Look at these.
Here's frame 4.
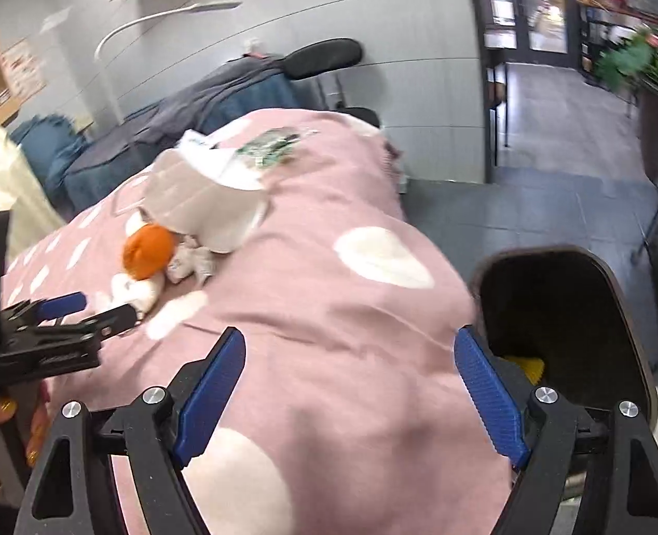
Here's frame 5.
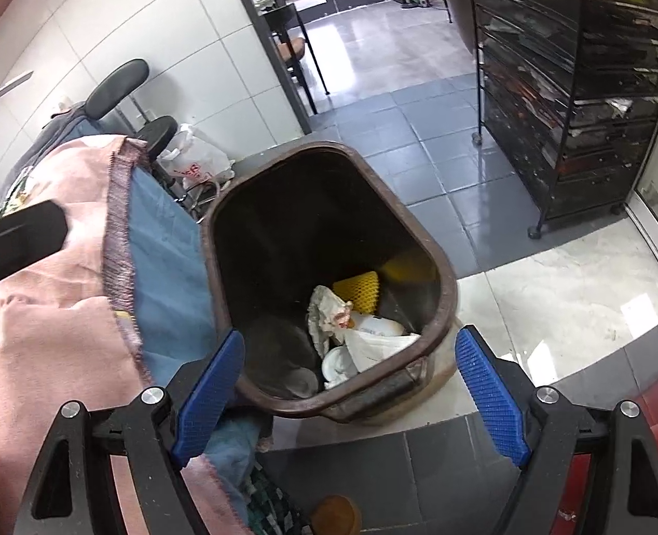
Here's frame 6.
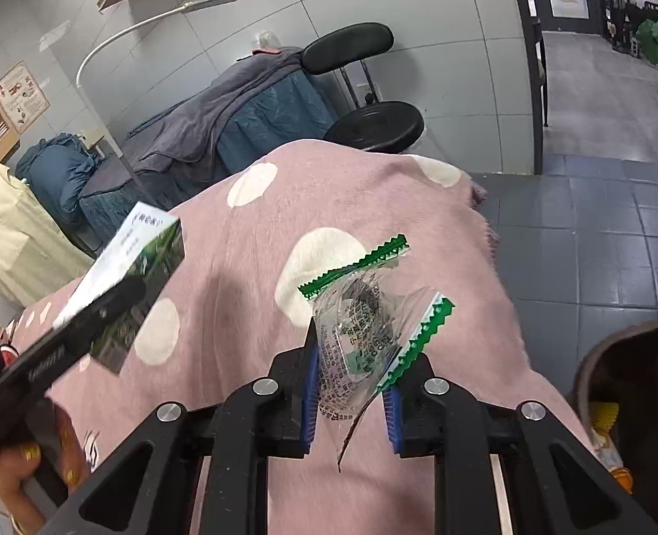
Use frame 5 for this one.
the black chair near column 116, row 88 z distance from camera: 888 millimetres
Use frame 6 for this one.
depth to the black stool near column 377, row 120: 870 millimetres
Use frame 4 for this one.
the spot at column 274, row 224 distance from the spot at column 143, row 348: 146 millimetres
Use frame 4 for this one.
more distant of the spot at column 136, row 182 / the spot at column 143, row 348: The spot at column 136, row 182
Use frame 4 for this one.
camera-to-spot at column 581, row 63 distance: 2299 millimetres
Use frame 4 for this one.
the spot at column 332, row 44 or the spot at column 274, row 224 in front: The spot at column 274, row 224
